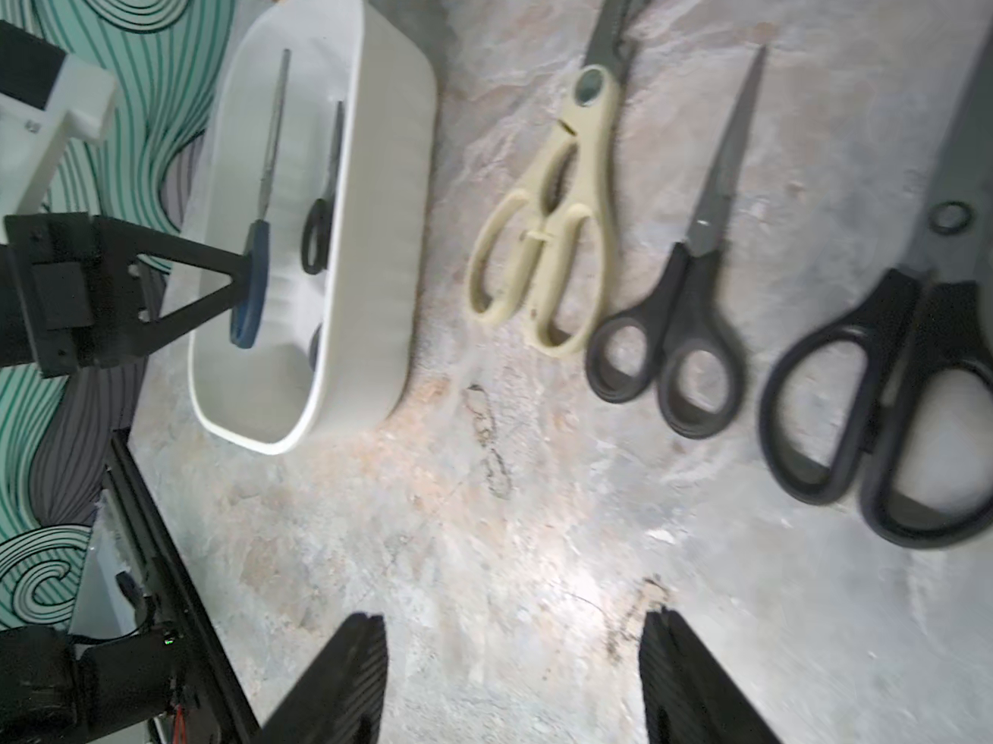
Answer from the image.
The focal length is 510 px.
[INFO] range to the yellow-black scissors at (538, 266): 10 inches
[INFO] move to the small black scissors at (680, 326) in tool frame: right: 3 inches; up: 0 inches; forward: 5 inches
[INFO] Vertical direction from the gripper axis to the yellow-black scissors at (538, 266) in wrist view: up
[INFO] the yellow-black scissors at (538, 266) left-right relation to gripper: right
